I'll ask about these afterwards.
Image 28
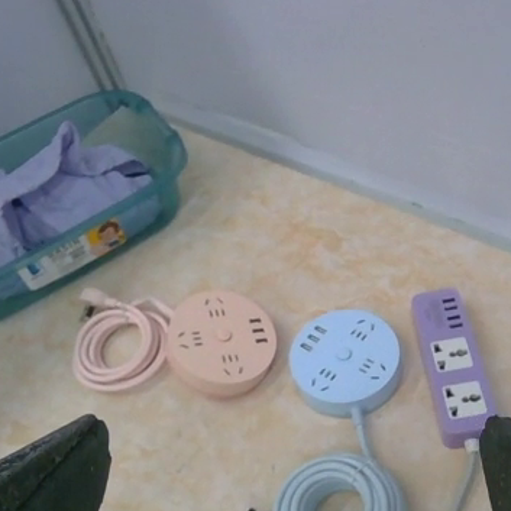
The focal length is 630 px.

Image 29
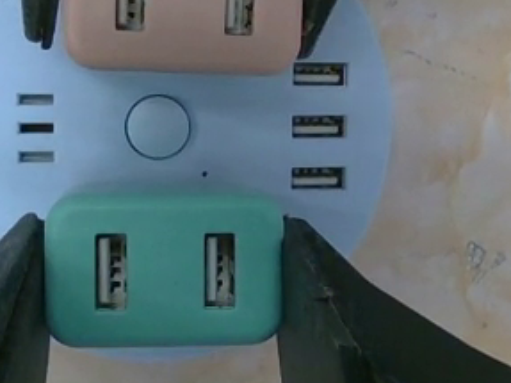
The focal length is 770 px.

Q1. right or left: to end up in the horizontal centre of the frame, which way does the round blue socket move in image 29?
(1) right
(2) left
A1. 1

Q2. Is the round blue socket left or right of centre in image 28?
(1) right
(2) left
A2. 1

